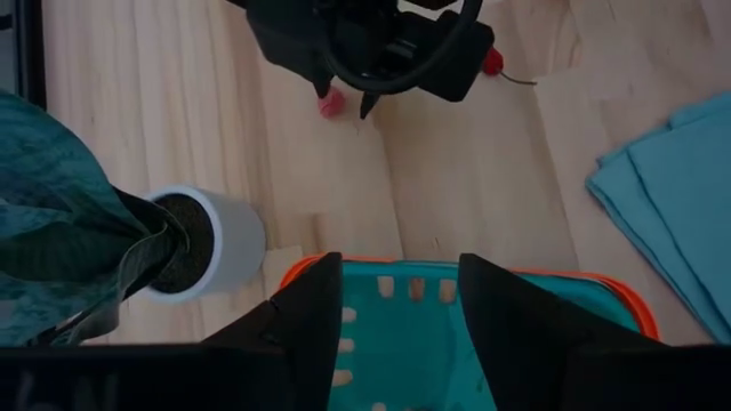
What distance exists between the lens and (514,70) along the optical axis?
0.326m

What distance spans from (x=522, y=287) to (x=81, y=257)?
0.762 feet

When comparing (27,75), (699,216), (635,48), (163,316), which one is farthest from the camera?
(27,75)

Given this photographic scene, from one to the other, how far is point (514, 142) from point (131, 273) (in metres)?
0.300

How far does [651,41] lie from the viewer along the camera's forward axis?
1.000ft

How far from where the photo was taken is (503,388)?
81 mm

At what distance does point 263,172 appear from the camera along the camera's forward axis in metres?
0.366

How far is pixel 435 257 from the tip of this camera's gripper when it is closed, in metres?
0.219

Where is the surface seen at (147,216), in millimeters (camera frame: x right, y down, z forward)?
(-143, 5, 238)

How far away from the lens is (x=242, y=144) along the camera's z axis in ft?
1.230

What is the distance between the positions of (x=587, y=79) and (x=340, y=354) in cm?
31.8

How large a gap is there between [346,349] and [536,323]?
0.280 m

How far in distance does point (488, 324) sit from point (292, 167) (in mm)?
299

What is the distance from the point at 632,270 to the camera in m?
0.288

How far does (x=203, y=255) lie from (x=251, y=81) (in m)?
0.192

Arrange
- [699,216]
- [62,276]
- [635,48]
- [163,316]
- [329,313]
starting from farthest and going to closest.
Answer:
[163,316]
[635,48]
[699,216]
[62,276]
[329,313]

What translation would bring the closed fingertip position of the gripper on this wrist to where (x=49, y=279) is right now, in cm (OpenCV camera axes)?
(-17.1, 1.6, 7.5)

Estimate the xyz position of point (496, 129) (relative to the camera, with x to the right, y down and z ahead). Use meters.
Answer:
(0.113, -0.070, 0.324)

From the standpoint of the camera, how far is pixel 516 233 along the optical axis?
31.0 centimetres

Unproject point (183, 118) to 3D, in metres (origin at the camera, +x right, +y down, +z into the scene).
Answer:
(-0.198, -0.098, 0.395)

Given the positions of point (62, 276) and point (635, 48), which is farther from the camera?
point (635, 48)

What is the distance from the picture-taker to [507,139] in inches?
12.61

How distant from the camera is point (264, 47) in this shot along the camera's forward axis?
0.677 feet

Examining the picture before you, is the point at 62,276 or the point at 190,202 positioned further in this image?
the point at 190,202

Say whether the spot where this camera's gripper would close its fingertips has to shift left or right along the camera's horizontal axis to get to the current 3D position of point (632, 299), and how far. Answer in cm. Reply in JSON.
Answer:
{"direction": "right", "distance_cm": 14.0}

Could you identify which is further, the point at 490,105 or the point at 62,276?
the point at 490,105

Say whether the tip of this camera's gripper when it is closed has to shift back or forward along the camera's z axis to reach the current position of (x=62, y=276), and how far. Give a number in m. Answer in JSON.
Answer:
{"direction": "forward", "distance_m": 0.083}
